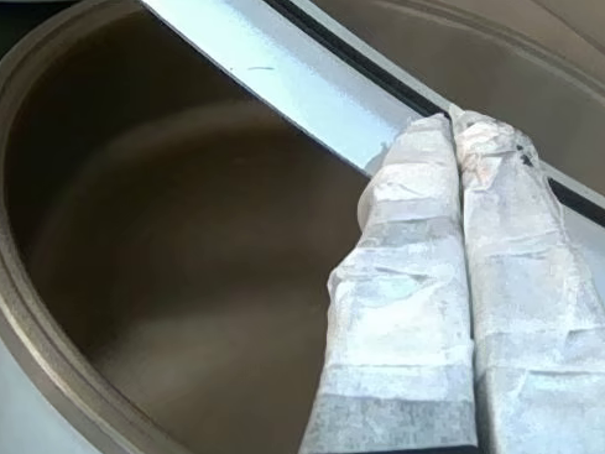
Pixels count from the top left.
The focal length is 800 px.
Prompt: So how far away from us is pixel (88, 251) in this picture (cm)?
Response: About 36.2 centimetres.

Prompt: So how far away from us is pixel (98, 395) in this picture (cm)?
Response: About 20.7 centimetres.

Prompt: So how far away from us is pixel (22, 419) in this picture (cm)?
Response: About 23.9 centimetres.

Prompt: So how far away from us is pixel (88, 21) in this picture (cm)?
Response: About 33.9 centimetres.

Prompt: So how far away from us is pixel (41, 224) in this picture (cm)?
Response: About 34.1 centimetres.

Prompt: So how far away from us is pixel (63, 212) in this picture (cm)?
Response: About 35.9 centimetres.

